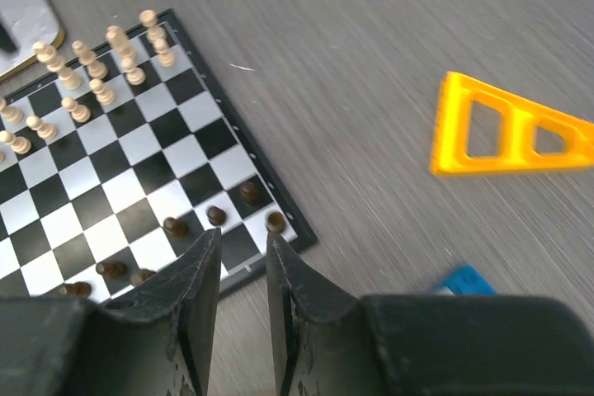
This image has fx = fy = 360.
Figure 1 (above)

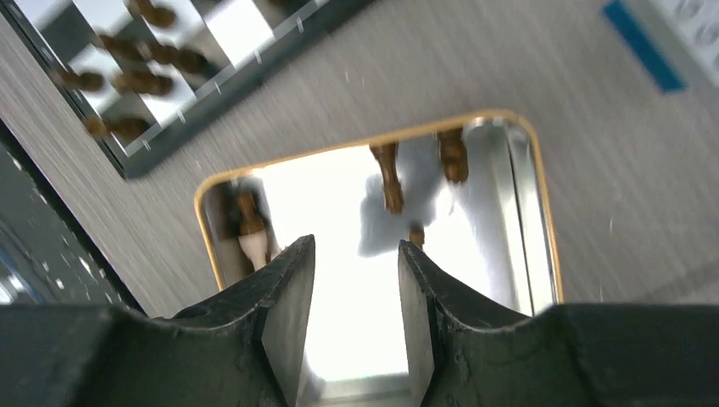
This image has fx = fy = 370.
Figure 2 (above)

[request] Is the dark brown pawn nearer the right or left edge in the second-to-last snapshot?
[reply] left
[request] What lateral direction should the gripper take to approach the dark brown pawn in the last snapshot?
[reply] left
